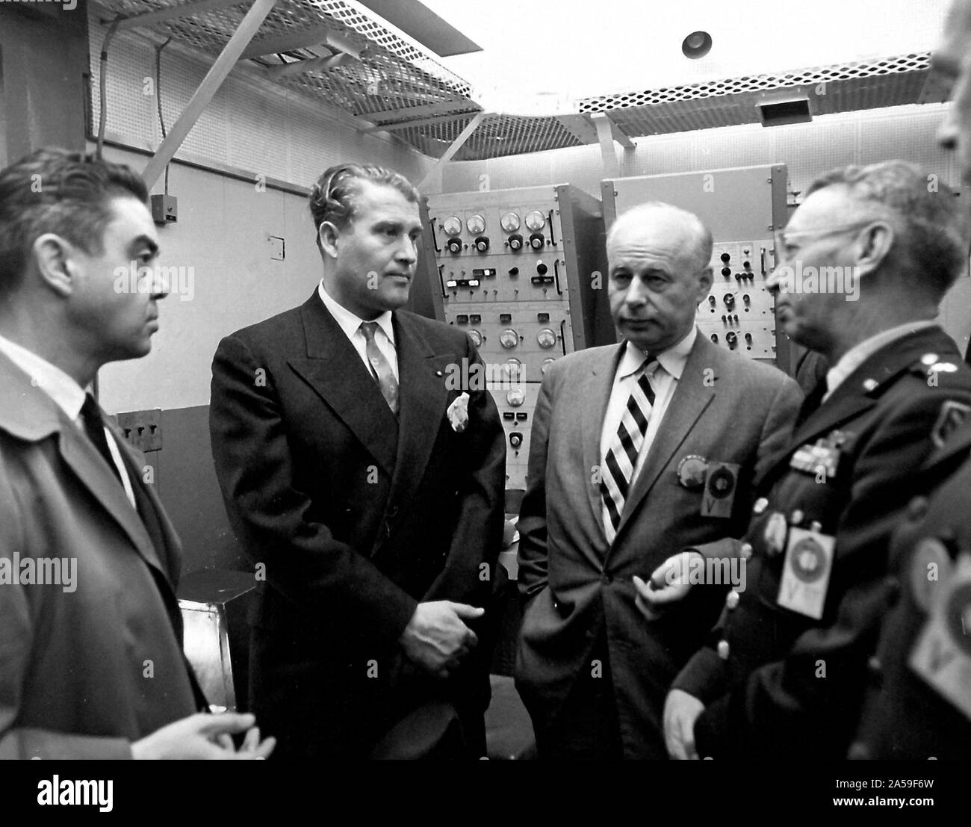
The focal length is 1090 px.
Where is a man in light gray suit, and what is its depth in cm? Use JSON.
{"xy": [636, 497], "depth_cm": 172.2}
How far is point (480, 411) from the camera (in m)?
2.014
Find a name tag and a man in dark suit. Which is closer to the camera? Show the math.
Name tag: at (806, 571), depth ≈ 135.7 cm
Man in dark suit: at (361, 485), depth ≈ 184.1 cm
Comparison: 135.7 < 184.1
Answer: name tag
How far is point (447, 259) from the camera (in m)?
4.009
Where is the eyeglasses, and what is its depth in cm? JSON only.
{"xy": [812, 234], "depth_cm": 136.5}
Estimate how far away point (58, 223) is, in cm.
131.4
